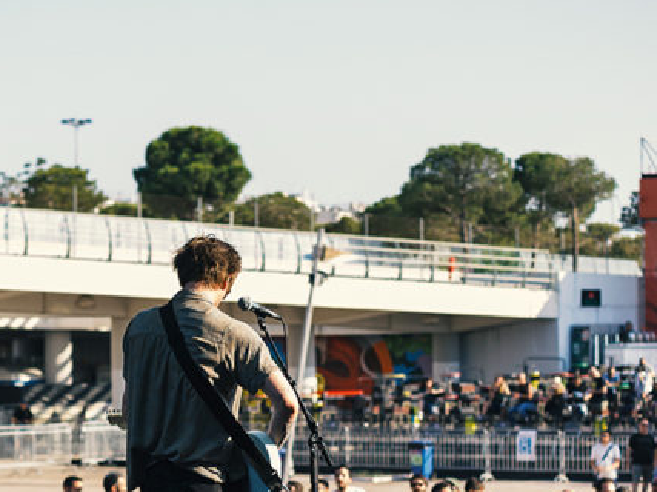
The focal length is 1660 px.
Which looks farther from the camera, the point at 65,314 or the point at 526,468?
the point at 65,314

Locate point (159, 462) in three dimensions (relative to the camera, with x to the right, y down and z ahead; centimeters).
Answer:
(-58, 74, 562)

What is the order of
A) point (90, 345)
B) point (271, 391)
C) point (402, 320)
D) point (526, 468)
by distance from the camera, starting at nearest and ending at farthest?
point (271, 391)
point (526, 468)
point (402, 320)
point (90, 345)

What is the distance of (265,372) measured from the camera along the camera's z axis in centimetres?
555

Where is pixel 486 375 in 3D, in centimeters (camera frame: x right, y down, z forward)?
(537, 442, 5658)

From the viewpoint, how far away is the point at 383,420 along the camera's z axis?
130 ft

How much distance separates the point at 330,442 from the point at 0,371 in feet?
114

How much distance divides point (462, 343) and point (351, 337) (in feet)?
33.1

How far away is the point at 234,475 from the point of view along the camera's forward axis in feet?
18.6

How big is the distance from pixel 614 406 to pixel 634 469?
933cm

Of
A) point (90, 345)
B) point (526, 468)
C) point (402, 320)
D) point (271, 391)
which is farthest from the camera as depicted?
point (90, 345)

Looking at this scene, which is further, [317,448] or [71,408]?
[71,408]

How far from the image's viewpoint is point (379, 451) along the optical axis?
125 feet

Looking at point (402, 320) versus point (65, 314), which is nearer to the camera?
point (65, 314)

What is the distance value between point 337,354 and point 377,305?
17.2 m

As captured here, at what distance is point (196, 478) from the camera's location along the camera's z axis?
5.60 metres

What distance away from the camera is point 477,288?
172 feet

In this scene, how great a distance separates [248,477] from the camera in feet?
18.6

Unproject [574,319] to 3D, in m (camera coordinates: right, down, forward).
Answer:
(8.12, 2.42, 55.28)

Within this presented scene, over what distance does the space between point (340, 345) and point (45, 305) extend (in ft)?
80.5

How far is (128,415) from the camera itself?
571cm

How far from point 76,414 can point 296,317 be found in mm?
9976

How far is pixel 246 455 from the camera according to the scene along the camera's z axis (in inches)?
222
